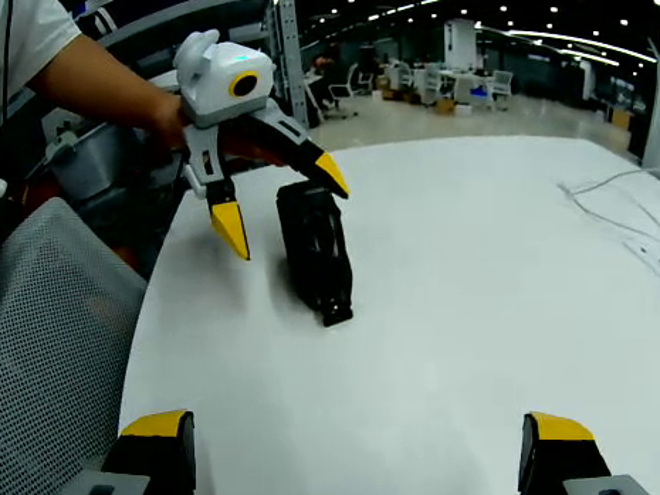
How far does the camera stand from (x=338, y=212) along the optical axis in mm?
229

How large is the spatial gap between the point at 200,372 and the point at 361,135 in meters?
2.859

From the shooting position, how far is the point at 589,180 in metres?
0.403

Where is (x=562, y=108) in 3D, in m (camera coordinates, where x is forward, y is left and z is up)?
(3.480, -3.753, 2.426)

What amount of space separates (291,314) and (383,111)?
12.757ft

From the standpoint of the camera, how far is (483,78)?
313.9cm

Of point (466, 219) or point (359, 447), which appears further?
point (466, 219)

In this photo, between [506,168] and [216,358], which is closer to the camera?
[216,358]

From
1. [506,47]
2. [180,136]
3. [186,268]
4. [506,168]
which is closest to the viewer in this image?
[180,136]

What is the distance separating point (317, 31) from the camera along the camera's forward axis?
4.111 m

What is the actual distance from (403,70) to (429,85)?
0.545m

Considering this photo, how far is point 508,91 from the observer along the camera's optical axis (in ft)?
10.796

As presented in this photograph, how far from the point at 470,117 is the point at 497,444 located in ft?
12.834

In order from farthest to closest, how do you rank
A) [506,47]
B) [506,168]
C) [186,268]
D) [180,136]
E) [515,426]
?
[506,47], [506,168], [186,268], [180,136], [515,426]

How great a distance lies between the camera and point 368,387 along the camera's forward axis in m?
0.173

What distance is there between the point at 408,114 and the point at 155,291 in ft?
12.293

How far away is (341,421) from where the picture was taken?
15.7 centimetres

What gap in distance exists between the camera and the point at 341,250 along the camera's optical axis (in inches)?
8.78

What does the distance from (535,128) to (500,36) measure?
6.816 feet

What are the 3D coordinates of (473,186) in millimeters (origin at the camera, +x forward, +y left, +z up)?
(386, -201, 90)

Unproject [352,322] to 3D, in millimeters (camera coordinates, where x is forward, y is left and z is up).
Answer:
(219, -17, -56)

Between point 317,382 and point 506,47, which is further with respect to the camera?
point 506,47

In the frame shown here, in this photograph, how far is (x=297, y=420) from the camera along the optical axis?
160 millimetres
